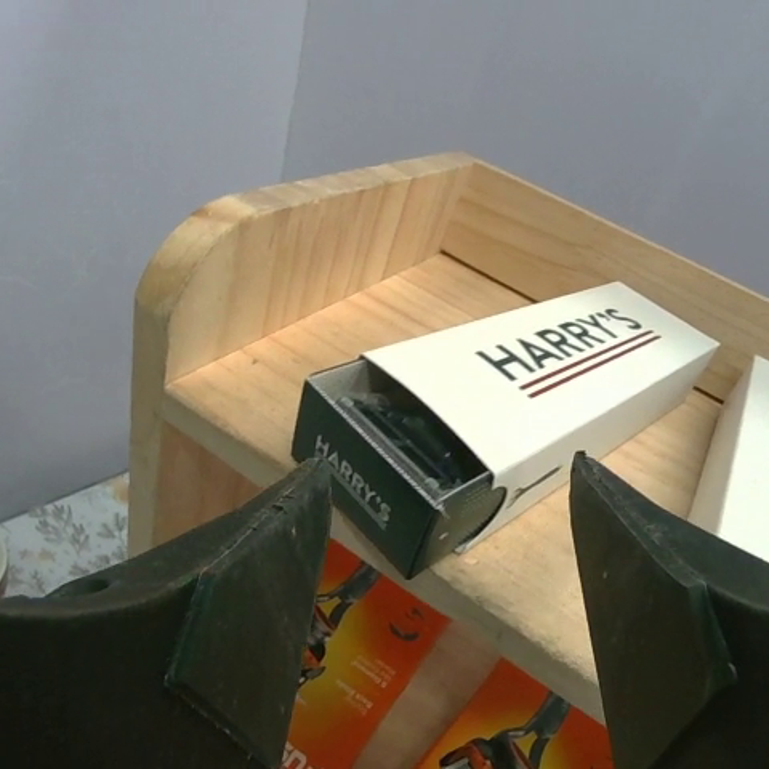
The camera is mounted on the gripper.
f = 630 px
Q: Would it be wrong to say the gripper is to the right of the orange pack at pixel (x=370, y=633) in the wrist camera image?
A: No.
Q: Which side of the gripper, right or left, faces toward the orange pack in the camera image?
A: Left.
